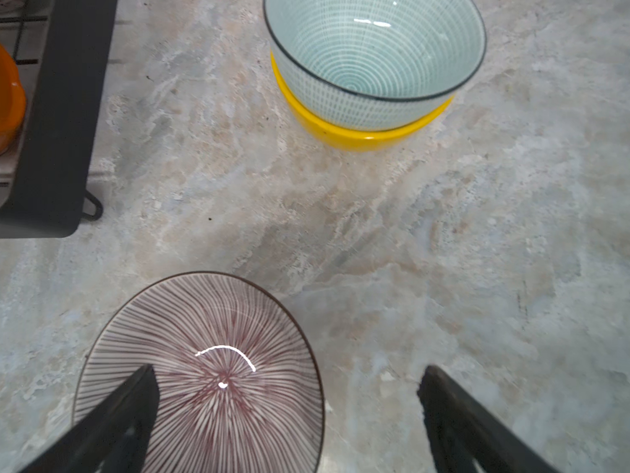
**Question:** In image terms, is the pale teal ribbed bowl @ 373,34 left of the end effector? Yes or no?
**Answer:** no

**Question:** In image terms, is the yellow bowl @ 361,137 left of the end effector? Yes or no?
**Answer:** no

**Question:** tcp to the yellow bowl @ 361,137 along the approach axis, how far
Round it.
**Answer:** ~4 in

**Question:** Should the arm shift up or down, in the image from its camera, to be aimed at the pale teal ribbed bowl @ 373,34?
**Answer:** up

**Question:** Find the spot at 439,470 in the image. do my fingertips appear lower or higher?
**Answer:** higher

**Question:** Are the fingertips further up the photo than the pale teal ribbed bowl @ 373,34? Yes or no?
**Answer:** no

